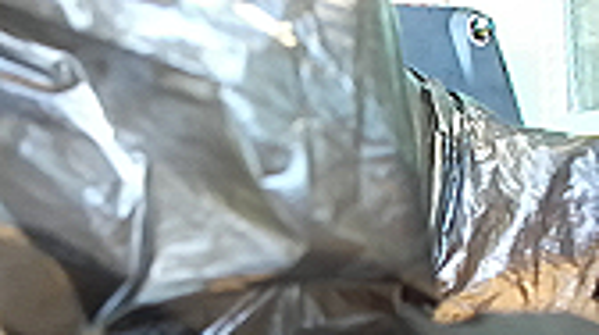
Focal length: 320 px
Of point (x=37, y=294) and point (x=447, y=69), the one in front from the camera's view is point (x=37, y=294).
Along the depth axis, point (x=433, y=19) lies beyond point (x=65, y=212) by 461 mm.
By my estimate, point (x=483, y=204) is 127 mm from the camera.
